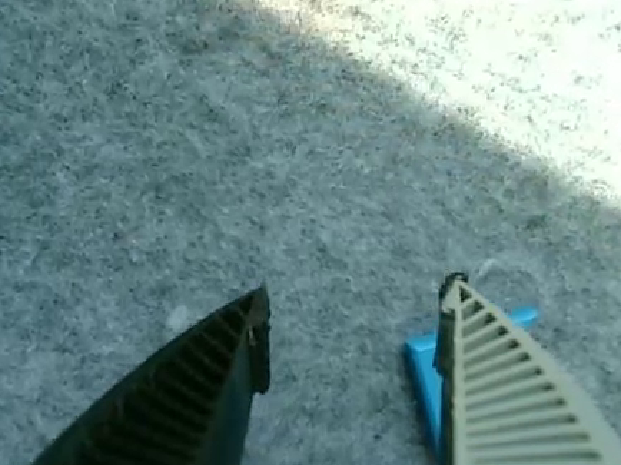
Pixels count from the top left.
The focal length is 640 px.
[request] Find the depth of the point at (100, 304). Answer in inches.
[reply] 6.5 inches.
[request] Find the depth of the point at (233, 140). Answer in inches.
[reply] 6.6 inches.
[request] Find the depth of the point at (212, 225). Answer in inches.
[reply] 6.6 inches.
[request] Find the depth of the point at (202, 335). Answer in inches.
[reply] 4.5 inches.
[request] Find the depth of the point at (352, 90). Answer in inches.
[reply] 6.7 inches.
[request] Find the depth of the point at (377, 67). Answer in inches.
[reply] 6.7 inches.
